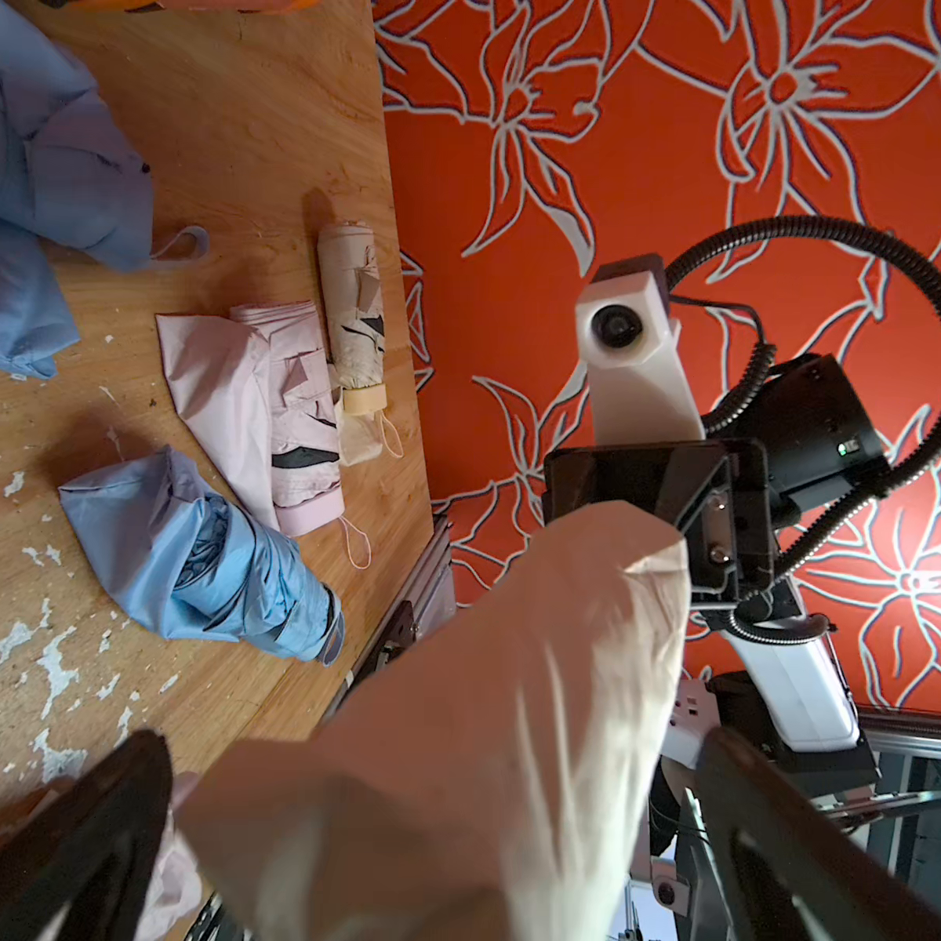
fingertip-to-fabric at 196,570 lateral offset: 12.3 cm left
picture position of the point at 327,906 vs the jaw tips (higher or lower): lower
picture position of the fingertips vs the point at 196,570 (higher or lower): lower
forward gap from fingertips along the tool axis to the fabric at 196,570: 15.7 cm
